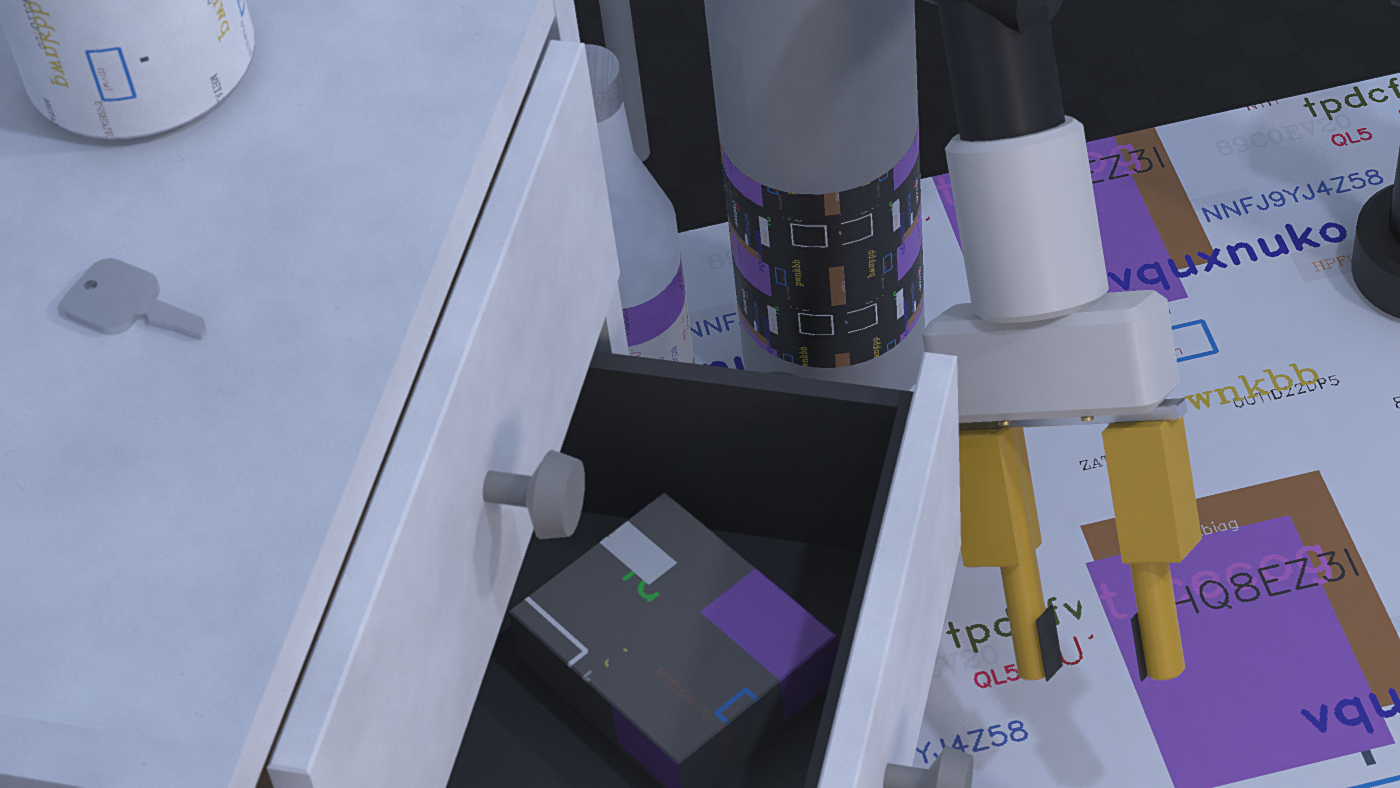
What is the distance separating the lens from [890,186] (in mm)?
1218

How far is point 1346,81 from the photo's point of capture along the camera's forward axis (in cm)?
276.4

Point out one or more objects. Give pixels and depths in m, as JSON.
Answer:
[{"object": "key", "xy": [124, 301], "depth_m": 0.828}]

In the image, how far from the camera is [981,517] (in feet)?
3.605

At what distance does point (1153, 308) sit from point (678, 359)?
0.284 meters

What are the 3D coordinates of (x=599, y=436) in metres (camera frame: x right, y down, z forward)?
(-0.038, 0.016, 1.064)

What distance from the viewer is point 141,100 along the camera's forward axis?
2.821 ft

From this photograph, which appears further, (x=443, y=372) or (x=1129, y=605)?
(x=1129, y=605)

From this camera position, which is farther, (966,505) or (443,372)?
(966,505)

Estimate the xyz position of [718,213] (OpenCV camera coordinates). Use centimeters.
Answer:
(1.8, -17.5, 271.9)

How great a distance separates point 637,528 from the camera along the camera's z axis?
1.058 m

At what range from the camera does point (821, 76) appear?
1152mm

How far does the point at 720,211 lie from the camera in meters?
2.721

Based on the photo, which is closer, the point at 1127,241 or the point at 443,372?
the point at 443,372

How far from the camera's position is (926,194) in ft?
4.636

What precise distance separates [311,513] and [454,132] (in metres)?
0.150

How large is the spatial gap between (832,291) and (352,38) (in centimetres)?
39.9

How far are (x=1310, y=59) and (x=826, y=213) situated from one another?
1.687m
